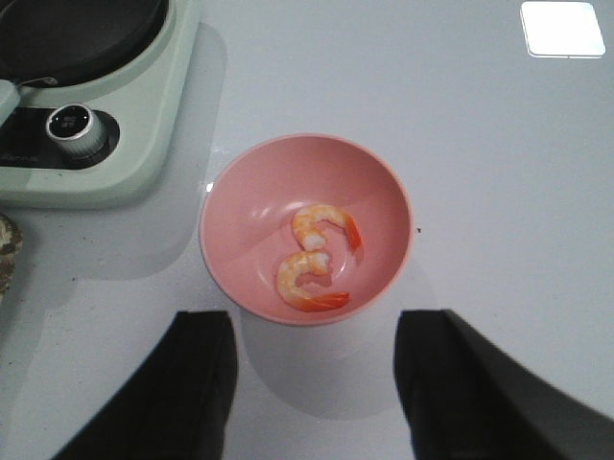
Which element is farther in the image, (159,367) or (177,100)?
(177,100)

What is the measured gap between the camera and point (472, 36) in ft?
1.47

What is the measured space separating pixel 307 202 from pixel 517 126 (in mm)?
192

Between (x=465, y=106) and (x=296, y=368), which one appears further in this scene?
(x=465, y=106)

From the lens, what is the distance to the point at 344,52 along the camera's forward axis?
445 mm

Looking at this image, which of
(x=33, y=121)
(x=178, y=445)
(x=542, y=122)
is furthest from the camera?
(x=542, y=122)

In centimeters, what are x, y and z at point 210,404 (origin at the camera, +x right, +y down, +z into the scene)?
(-1.7, 3.4, 8.7)

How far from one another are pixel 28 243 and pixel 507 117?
15.66 inches

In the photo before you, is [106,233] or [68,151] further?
[106,233]

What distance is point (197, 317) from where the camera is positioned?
4.19 inches

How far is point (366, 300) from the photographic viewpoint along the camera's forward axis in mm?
280

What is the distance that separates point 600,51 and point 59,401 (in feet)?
1.71

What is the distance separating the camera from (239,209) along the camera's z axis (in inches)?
12.92

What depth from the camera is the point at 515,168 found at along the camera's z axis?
14.86 inches

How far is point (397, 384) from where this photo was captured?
0.369ft

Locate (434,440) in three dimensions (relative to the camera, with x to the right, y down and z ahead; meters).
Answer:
(0.023, 0.039, 0.084)

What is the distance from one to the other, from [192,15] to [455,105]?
23.7cm

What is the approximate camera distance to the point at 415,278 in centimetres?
33.7

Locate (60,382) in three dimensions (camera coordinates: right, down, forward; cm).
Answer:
(-16.1, 10.8, 31.5)

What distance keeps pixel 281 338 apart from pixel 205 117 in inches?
8.15

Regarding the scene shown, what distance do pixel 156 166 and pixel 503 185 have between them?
26.3 centimetres

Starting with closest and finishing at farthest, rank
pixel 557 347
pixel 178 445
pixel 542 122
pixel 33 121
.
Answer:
pixel 178 445, pixel 557 347, pixel 33 121, pixel 542 122

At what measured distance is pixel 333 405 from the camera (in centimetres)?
30.2
